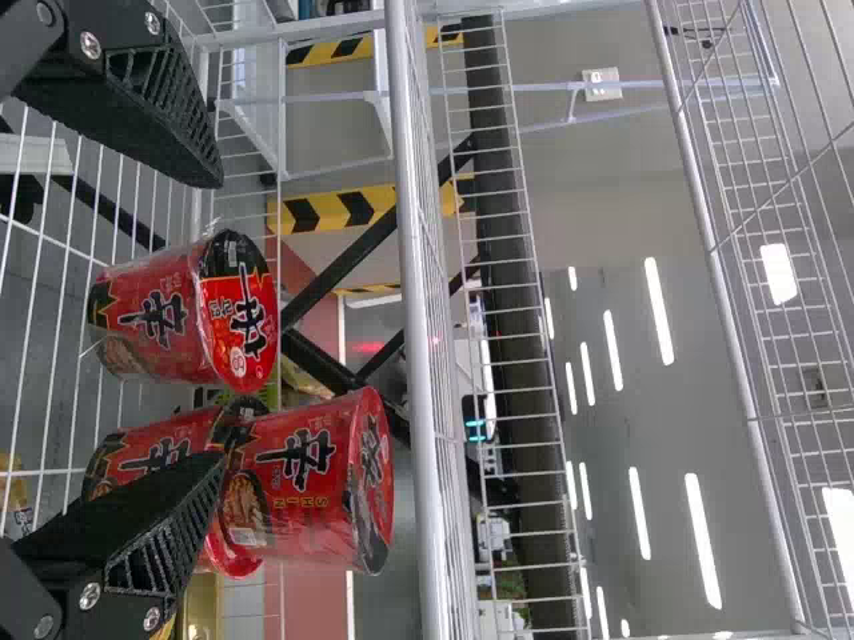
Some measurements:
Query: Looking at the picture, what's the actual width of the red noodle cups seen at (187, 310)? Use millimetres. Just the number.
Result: 107
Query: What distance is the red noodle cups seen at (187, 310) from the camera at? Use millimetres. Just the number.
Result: 377
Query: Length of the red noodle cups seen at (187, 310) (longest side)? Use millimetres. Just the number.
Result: 151
